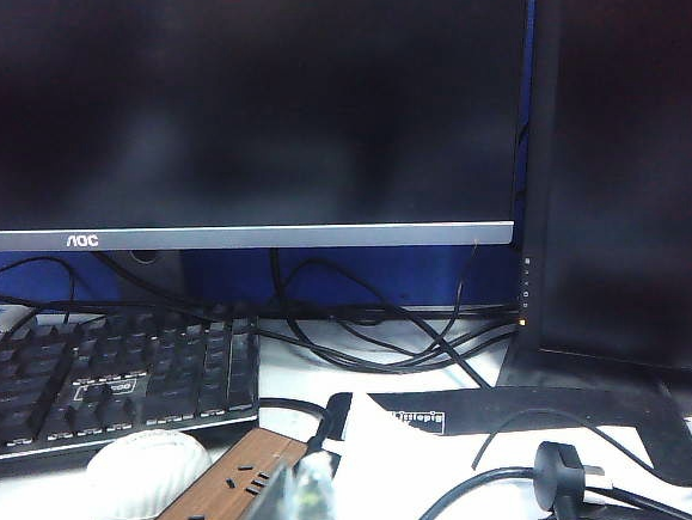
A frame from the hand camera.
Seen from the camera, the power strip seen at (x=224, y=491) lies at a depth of 30.4 cm.
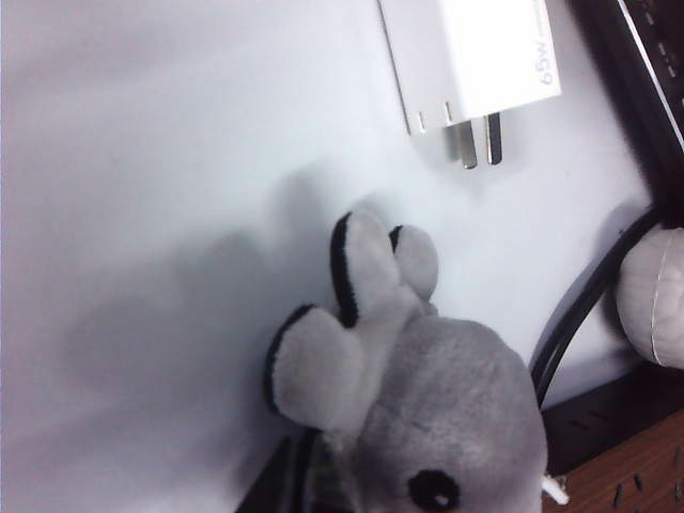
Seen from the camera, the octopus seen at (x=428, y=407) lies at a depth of 10.1 cm.
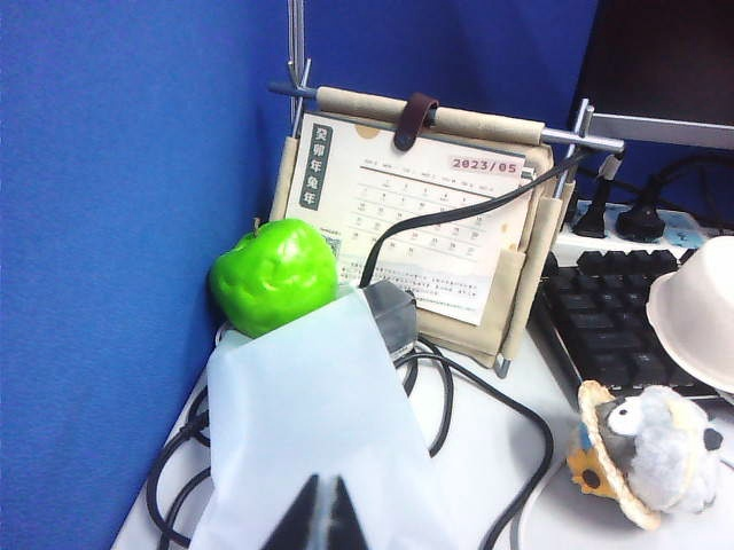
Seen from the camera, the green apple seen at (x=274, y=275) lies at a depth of 31.1 cm.
